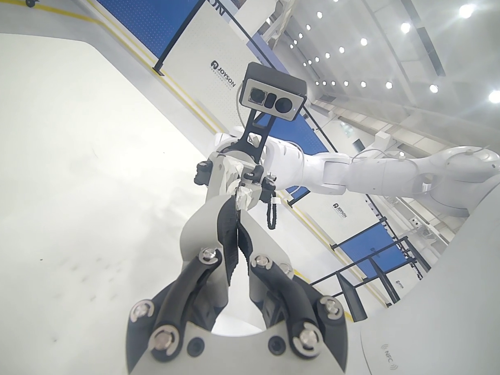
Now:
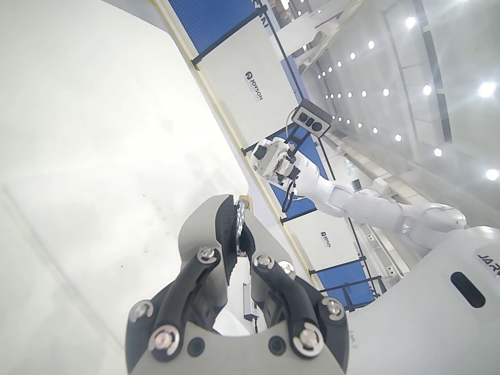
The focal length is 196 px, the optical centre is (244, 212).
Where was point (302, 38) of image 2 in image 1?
[263, 13]
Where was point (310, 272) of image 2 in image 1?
[332, 247]
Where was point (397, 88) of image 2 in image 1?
[374, 34]
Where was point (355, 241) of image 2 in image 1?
[371, 203]
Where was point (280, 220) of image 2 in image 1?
[288, 203]
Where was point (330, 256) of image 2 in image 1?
[348, 225]
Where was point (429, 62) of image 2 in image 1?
out of view
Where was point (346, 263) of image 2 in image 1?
[367, 228]
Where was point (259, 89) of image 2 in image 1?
[229, 76]
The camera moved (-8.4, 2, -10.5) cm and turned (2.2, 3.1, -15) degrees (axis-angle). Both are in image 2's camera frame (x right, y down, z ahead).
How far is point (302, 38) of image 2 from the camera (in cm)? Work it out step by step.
Match in image 1: (263, 13)
Lens distortion: too large to triangulate
Depth by eye ≈ 459.7 cm
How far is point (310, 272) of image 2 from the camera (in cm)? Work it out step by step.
Match in image 1: (332, 247)
Lens distortion: small
Without the rotation = (332, 247) rotated by (-2.2, -3.1, 15) degrees = (308, 274)
Parallax in x = 308 - 310 = -2 px, too small to triangulate
Depth by eye ≈ 403.4 cm
